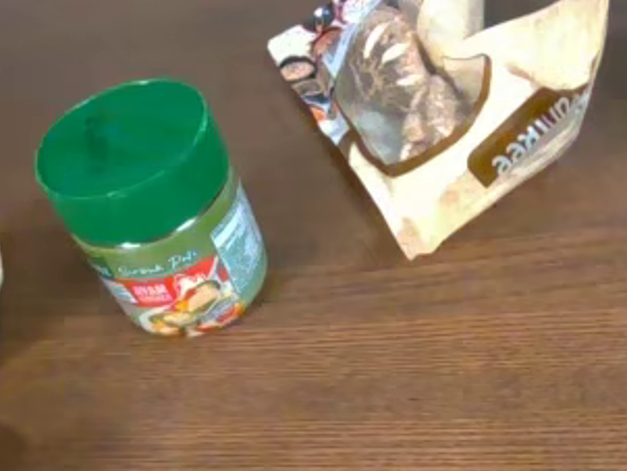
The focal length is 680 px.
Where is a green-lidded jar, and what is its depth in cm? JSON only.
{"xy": [133, 171], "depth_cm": 22.8}
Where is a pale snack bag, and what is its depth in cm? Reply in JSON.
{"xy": [447, 100], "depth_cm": 29.4}
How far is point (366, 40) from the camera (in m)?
0.33
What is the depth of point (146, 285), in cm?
25.6
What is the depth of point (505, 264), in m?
0.28
